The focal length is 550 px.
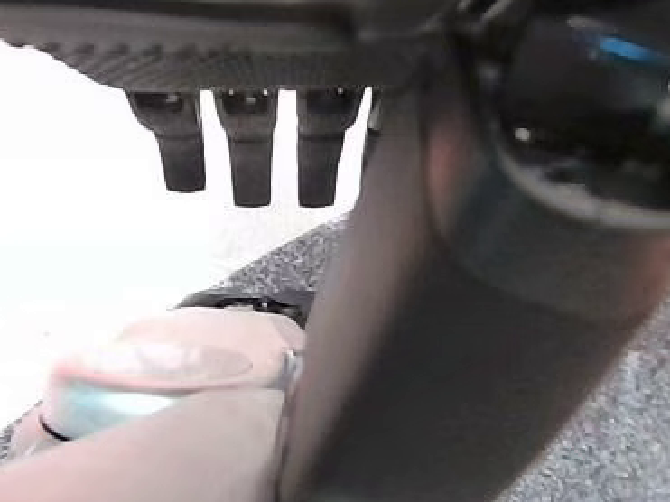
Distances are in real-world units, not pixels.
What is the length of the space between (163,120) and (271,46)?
8.0 cm

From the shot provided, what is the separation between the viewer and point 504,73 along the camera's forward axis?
0.049 metres

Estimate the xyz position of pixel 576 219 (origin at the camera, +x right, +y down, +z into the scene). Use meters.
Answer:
(0.019, -0.003, 0.045)

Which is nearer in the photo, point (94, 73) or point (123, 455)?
point (94, 73)

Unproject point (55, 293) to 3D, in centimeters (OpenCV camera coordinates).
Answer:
(-26.2, 4.0, 49.9)

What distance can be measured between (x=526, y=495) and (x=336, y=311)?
1.681 ft

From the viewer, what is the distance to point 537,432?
62 millimetres

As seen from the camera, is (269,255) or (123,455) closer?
(123,455)

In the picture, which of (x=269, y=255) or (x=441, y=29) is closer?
(x=441, y=29)

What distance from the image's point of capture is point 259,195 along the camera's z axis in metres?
0.186

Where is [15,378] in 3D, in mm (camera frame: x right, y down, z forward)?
(-288, 115, 483)

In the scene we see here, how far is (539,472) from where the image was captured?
51.3cm

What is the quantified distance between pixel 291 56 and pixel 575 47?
0.032m

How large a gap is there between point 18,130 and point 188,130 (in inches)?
18.43

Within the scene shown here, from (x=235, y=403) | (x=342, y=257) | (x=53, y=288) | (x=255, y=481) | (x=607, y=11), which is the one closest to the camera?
(x=607, y=11)

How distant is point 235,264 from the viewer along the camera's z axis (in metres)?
0.525

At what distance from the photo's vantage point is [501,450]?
0.064m

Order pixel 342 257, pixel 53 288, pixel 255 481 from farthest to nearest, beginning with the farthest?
pixel 53 288
pixel 255 481
pixel 342 257

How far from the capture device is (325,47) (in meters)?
0.061

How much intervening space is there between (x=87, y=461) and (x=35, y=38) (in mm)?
104

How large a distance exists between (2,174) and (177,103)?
18.79 inches

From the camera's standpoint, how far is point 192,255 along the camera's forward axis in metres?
0.521

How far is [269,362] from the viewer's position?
0.740ft
